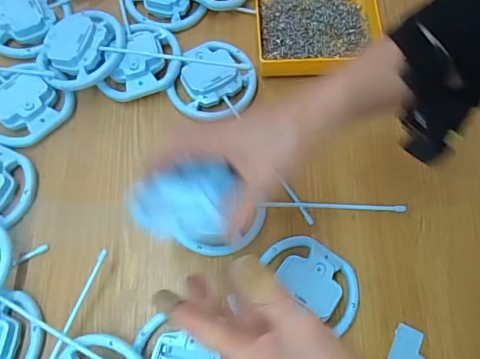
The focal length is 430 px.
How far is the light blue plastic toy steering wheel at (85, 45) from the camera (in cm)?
49.2
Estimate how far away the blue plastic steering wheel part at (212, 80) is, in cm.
49.8
